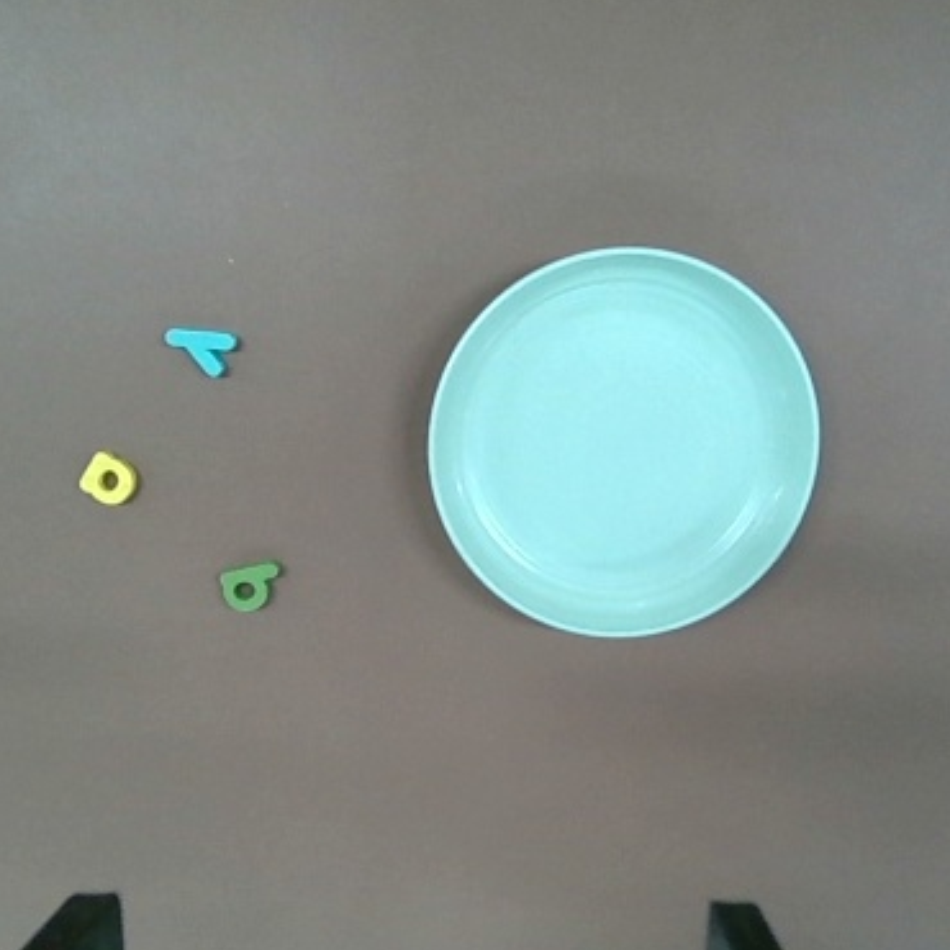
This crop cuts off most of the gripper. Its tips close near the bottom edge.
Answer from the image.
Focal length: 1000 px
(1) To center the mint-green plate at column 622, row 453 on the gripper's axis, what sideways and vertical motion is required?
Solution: Go 8.5 cm to the right and 7.4 cm up.
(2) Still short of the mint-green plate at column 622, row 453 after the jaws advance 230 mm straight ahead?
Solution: yep
